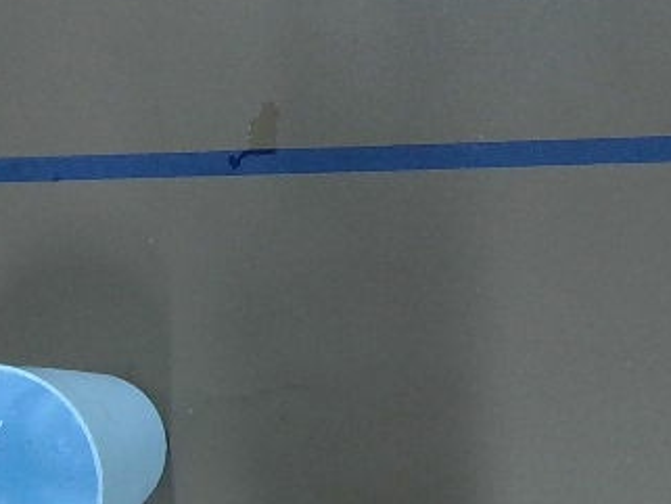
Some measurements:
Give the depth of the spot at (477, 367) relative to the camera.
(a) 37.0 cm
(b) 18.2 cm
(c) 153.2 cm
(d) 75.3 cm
a
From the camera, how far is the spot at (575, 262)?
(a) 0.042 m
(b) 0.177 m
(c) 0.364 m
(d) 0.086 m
c
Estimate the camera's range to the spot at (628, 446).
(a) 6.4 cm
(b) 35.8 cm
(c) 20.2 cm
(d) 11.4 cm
b
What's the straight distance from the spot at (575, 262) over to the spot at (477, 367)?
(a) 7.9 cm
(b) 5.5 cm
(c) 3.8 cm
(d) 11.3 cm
b
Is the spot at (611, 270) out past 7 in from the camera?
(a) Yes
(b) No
a
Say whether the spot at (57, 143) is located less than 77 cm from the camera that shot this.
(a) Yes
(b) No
a
